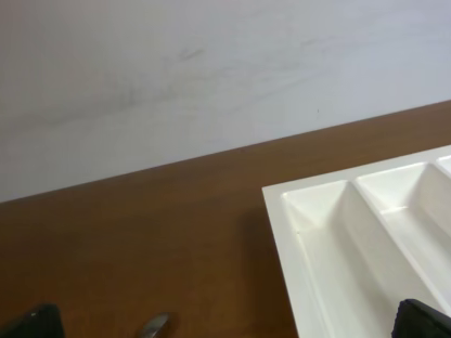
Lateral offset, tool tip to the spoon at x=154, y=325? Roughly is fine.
Left: 69 mm
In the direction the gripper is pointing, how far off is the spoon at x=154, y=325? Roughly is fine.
162 mm
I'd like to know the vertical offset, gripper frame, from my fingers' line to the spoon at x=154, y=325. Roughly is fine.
Down: 172 mm
